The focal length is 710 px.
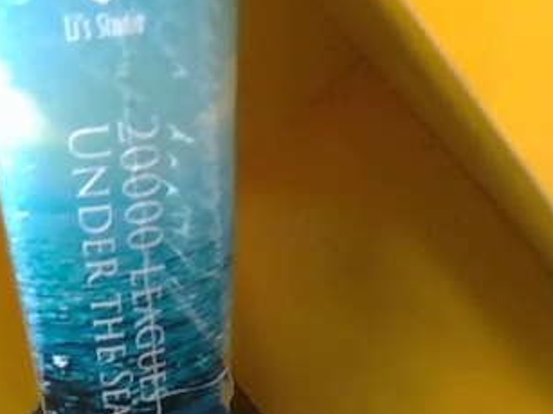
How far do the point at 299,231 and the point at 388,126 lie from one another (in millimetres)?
53

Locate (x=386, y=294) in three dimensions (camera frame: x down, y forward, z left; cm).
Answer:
(3.0, 24.9, -3.7)

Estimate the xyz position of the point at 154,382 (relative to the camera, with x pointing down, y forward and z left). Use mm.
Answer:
(22, 87, 16)

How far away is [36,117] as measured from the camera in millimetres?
70

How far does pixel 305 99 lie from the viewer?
328 mm

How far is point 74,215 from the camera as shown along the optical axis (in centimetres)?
7.5

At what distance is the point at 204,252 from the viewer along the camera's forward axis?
0.271 ft

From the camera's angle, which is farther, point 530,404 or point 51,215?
point 530,404

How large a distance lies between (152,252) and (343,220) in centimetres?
20.7

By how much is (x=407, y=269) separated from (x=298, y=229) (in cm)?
6.0

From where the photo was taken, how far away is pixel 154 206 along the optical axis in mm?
77

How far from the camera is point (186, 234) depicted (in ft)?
0.263

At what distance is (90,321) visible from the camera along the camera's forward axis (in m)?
0.080

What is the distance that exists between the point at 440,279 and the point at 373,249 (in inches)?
1.28

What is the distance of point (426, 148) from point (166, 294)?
20.5cm

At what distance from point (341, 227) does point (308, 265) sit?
0.019 m

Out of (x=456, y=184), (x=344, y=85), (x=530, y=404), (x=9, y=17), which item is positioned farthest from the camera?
(x=344, y=85)

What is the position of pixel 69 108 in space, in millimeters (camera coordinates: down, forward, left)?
(-10, 70, 21)

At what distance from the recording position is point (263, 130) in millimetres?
332

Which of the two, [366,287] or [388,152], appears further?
[388,152]

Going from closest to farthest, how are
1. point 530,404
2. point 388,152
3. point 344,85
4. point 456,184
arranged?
point 530,404, point 456,184, point 388,152, point 344,85

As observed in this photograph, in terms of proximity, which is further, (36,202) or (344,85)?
(344,85)

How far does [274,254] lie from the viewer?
0.971ft
